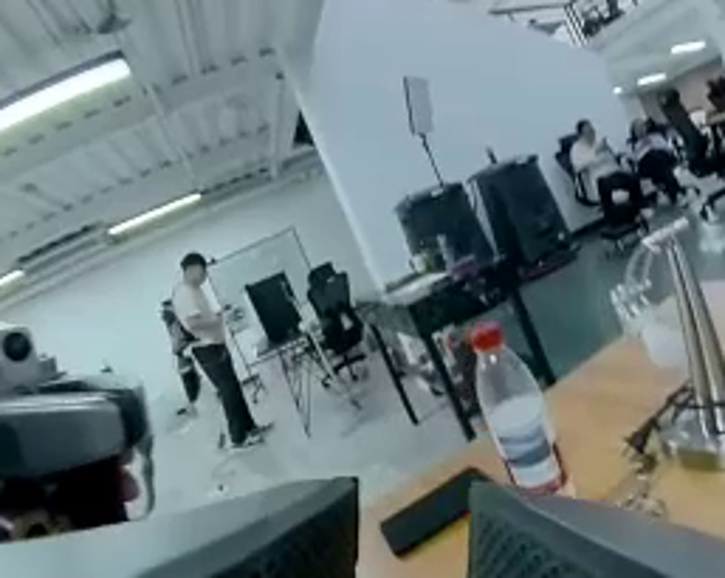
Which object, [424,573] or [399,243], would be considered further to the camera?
[399,243]

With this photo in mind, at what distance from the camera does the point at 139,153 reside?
4.00 m

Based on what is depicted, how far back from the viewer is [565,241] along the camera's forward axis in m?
3.37

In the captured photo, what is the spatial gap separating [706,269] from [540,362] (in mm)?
1343

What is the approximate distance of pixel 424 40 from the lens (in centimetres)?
330.0

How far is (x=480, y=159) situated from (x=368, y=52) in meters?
1.28

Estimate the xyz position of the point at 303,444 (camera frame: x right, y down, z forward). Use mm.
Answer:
(-455, 1150, 3094)

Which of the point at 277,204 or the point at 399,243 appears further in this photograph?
the point at 277,204

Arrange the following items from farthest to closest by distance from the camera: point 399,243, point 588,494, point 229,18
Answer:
point 399,243 → point 229,18 → point 588,494

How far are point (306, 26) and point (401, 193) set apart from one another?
55.05 inches

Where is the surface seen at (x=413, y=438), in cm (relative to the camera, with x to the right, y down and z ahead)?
(29.2, 90.2, 247.6)

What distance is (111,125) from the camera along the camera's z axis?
3.07 meters

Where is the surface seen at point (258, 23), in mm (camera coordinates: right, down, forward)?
(-783, -1877, 2764)

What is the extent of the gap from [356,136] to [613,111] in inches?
106.64

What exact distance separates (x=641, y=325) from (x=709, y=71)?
520.3cm

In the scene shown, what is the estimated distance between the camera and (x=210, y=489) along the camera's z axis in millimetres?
2918

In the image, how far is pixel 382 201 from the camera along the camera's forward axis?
3254mm

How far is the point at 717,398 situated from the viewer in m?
0.37

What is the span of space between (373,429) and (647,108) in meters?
4.40

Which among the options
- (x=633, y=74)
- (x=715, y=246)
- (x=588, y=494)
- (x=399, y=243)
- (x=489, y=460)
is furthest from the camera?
(x=633, y=74)

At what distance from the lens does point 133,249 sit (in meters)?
4.60

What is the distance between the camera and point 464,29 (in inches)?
133.46

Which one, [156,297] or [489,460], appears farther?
[156,297]
